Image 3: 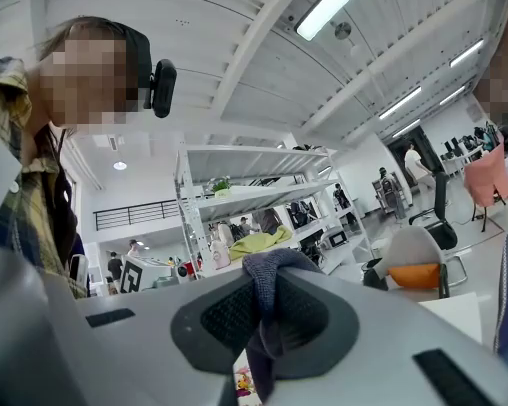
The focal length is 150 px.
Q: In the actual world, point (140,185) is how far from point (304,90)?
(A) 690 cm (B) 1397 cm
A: (A)
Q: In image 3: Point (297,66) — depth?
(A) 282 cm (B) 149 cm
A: (B)
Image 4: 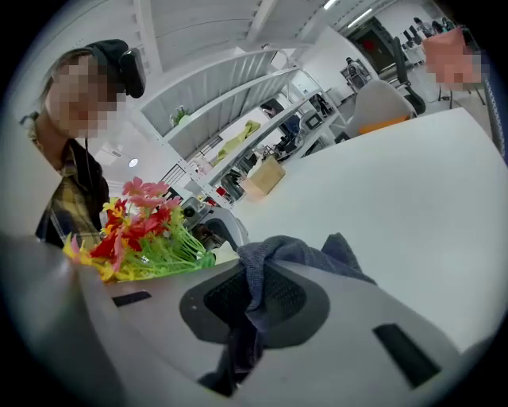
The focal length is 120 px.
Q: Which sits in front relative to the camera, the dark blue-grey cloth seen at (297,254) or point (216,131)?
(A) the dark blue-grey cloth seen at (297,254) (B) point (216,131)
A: (A)
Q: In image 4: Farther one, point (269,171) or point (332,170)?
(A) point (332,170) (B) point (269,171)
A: (B)
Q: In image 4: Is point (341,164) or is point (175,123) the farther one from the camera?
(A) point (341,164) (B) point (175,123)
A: (B)
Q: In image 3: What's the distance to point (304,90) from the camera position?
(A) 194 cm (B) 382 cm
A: (A)
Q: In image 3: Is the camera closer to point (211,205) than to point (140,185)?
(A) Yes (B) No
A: (A)
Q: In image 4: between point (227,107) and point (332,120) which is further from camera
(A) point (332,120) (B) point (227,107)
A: (A)
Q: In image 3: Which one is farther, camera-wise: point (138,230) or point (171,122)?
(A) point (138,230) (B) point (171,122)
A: (A)
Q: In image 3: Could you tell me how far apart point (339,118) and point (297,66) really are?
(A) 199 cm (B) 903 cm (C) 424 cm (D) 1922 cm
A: (A)
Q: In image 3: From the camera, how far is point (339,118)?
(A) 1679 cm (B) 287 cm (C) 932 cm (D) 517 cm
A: (B)
